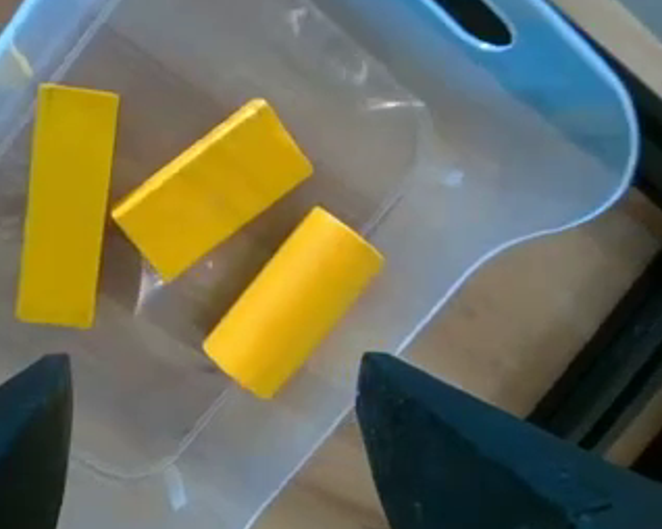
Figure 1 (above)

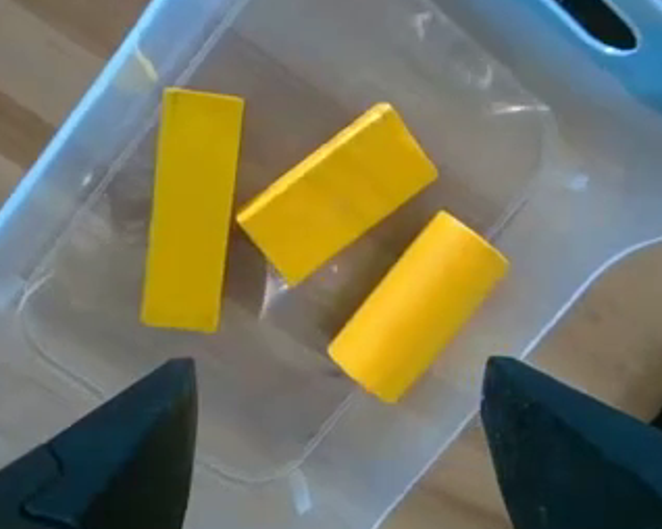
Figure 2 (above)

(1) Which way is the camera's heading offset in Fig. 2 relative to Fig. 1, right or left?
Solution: left
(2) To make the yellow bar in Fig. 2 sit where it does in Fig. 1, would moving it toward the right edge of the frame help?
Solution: no
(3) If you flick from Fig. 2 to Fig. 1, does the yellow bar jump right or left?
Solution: left
